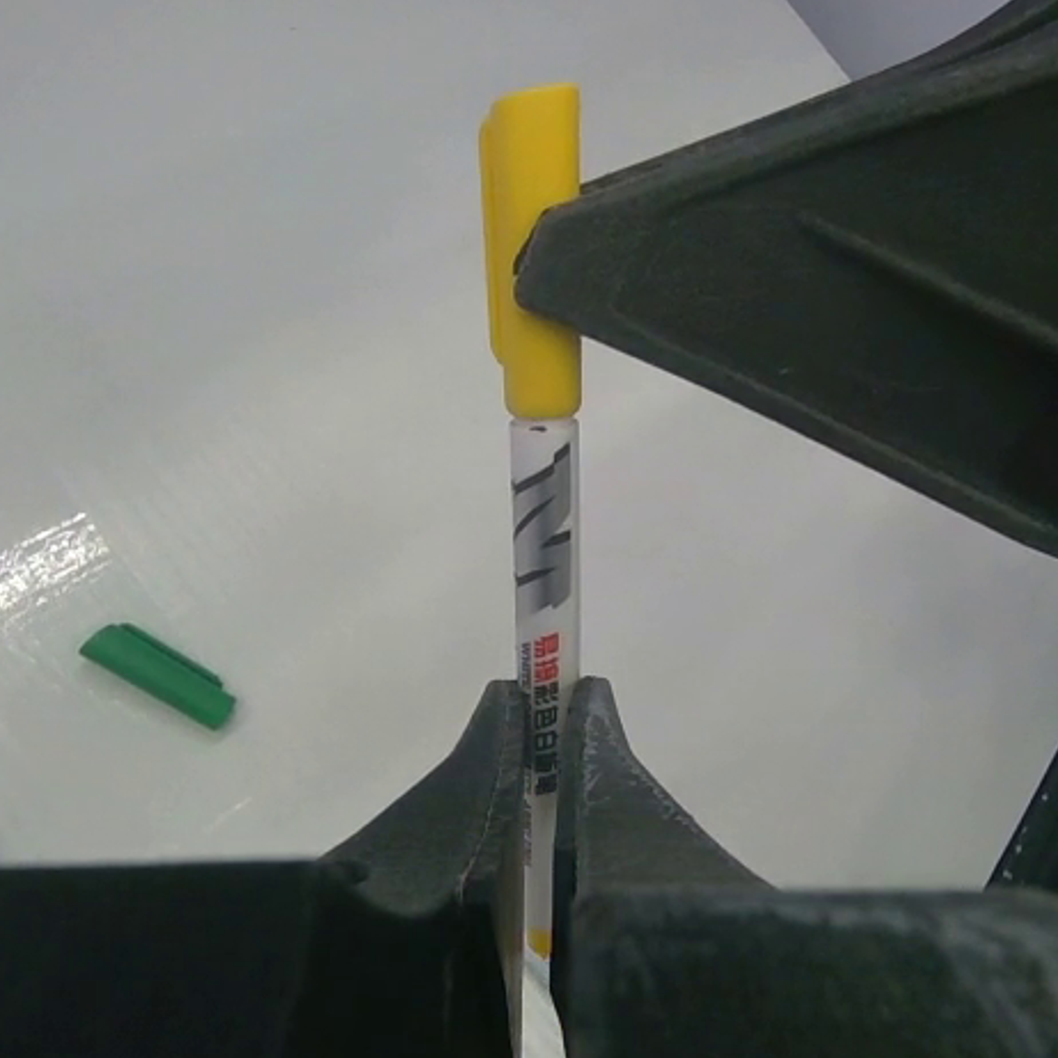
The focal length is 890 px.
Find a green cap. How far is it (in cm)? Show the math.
Pixel: (120, 649)
Edges: (94, 632), (231, 711)
Apparent size = √((231 - 94)² + (711 - 632)²) = 158 px
Physical size ≈ 4.2 cm
Depth = focal length × physical size / apparent size = 890 × 4.2 / 158 = 23.7 cm
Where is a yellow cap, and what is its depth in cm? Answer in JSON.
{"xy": [532, 127], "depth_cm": 11.1}
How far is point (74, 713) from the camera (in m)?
0.238
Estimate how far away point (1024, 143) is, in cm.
10.3
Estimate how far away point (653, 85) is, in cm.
46.1
